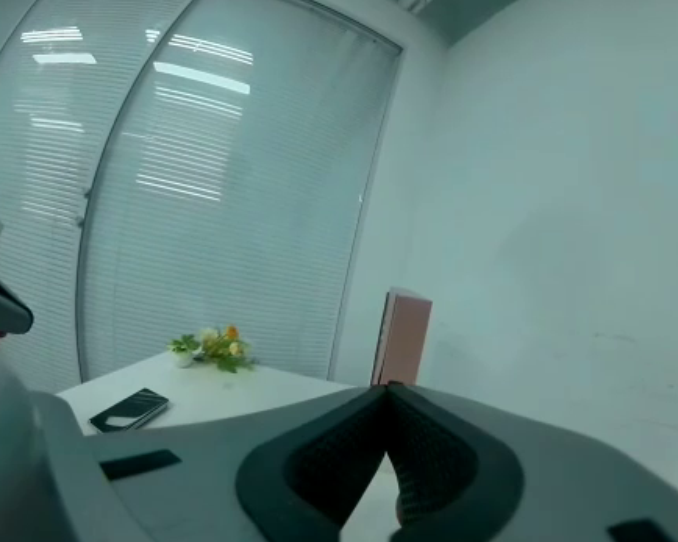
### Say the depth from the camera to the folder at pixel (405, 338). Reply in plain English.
351 mm.

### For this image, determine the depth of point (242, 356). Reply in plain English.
I'd estimate 671 mm.

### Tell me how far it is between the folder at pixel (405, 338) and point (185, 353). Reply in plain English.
Somewhere around 586 mm.

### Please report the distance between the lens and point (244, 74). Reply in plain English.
It's 827 mm away.

